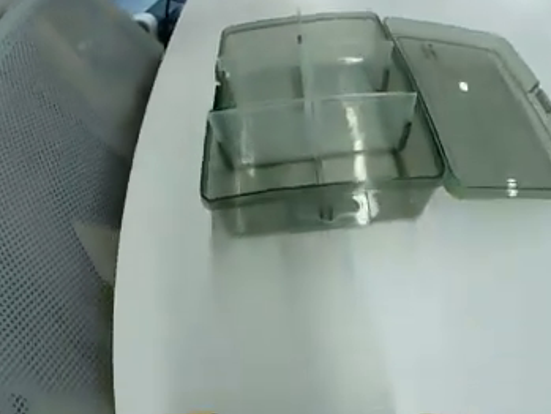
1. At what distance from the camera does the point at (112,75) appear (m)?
0.271
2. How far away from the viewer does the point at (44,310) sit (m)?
0.160
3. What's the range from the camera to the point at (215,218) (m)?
0.199
